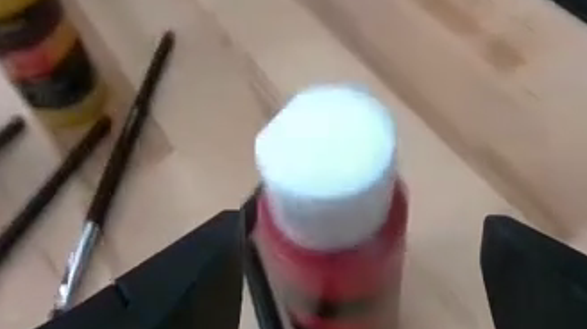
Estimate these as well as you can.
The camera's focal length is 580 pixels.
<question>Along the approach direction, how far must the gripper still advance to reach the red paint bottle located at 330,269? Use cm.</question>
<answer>roughly 1.3 cm</answer>
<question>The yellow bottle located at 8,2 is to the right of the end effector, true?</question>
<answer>no</answer>
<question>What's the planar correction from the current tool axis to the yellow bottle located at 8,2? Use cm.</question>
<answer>left 11.9 cm, then up 3.5 cm</answer>
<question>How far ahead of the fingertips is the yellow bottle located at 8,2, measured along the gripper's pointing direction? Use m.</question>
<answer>roughly 0.112 m</answer>
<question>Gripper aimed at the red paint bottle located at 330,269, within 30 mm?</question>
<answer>yes</answer>
